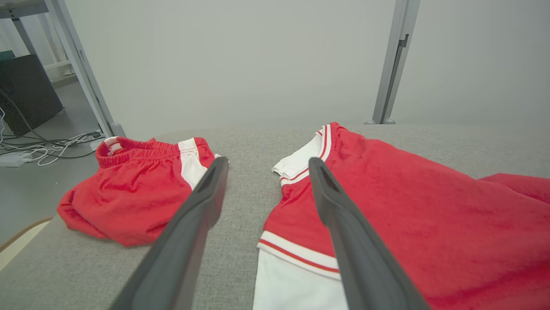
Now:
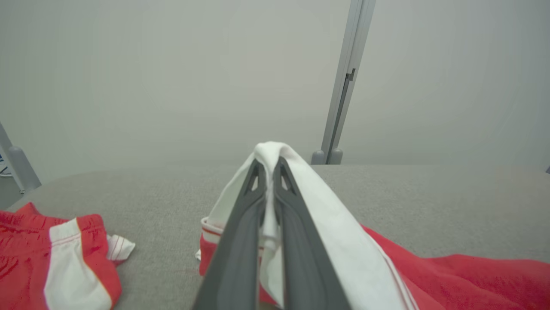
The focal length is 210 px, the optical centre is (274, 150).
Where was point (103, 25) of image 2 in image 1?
[182, 16]
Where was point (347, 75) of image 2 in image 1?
[400, 41]
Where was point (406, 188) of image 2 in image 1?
[458, 137]
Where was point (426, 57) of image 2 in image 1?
[488, 16]
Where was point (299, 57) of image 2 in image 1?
[350, 27]
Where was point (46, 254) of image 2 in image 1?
[178, 157]
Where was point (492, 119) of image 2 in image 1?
out of view
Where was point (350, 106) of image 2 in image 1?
[403, 74]
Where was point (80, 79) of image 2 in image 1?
[165, 64]
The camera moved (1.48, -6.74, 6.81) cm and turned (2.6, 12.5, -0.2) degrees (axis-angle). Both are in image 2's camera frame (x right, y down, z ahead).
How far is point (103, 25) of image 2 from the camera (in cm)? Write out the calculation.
Same point in image 1: (182, 16)
Lens distortion: too large to triangulate
Estimated depth ≈ 47.6 cm
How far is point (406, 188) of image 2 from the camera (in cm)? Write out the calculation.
Same point in image 1: (458, 137)
Lens distortion: small
With the camera's turn undone = (458, 137) rotated by (-2.6, -12.5, 0.2) degrees = (389, 148)
Parallax in y = 148 − 188 = -40 px
Pixels from centre = 148 − 150 = -2 px
Depth = (focal length × move down − pixels from centre × move ahead) ÷ parallax = (210 × (-6.74) − (-2) × 6.81) ÷ (-40) = (-1415.4 − (-13.62)) ÷ (-40) = -1401.78 ÷ (-40) = 35.0 cm
